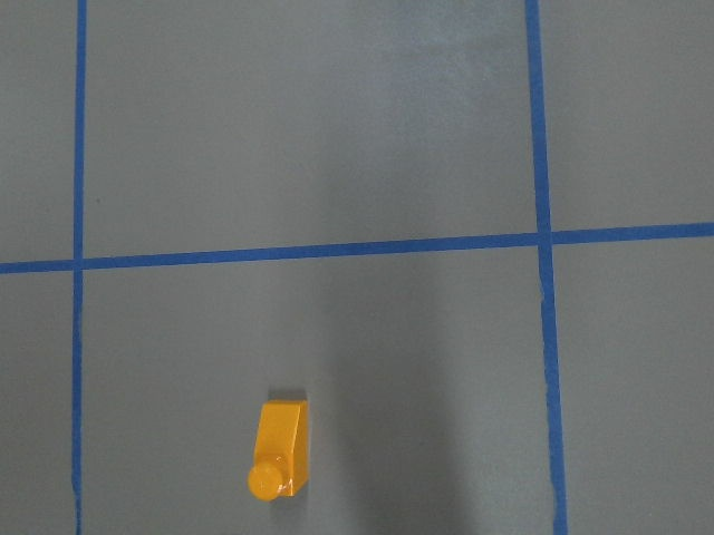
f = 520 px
> Please report the distance between the lens and the spot at [98, 79]. In cm, please.
47.2
> Compute the depth of the spot at [297, 49] in camera coordinates. In cm, please.
43.5
> At what distance from the camera does the spot at [42, 270] appear (cm)?
47.2
